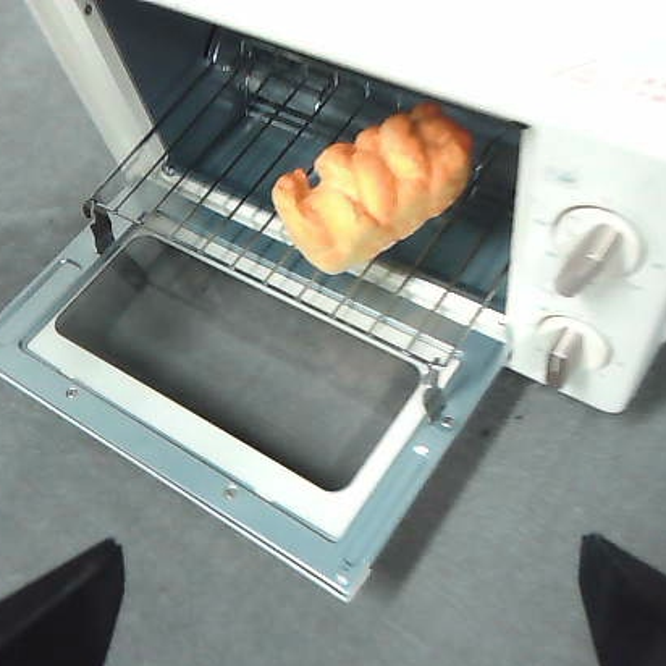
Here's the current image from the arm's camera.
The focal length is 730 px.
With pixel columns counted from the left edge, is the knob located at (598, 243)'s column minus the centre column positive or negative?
positive
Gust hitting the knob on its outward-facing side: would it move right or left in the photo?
left
